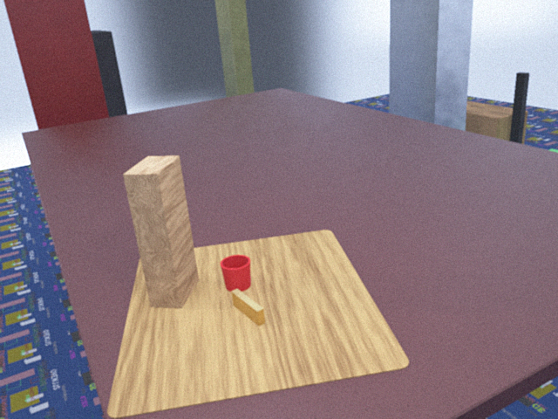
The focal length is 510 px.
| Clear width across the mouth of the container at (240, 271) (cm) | 4 |
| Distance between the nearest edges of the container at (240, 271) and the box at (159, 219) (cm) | 4 |
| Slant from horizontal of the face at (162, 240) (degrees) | 90 |
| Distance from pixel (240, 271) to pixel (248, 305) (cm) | 7 |
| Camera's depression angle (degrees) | 23 |
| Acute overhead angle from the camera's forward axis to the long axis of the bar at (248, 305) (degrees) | 34 |
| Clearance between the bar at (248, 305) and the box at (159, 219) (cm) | 7 |
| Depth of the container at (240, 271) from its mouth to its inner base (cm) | 3 |
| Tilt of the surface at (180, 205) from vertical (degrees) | 0 |
